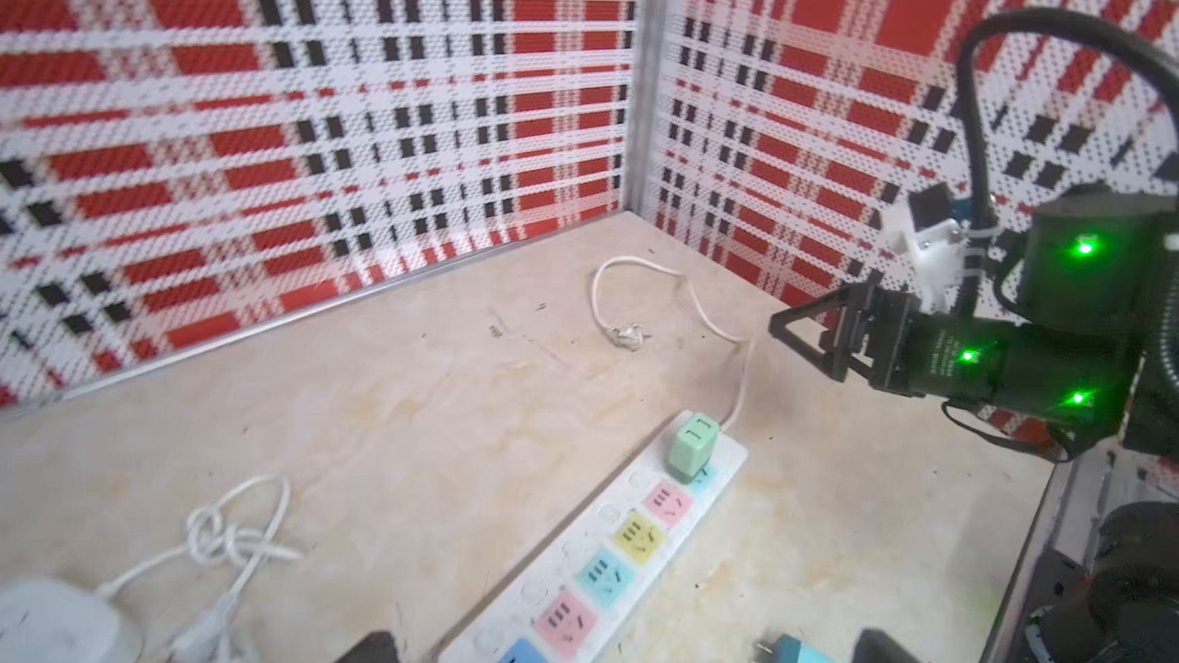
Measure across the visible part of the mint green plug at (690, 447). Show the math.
Actual size ≈ 5.6 cm
Opposite edges: (674, 476), (708, 418)
Apparent size = √((708 - 674)² + (476 - 418)²) = 67 px
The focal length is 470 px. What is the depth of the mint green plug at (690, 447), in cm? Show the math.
Depth = focal length × actual size / apparent size = 470 × 5.6 / 67 = 39.3 cm
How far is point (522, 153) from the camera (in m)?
0.717
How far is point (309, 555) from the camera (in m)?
0.366
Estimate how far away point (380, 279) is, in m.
0.659
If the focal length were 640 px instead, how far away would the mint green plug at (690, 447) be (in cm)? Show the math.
Depth = focal length × actual size / apparent size = 640 × 5.6 / 67 = 53.5 cm
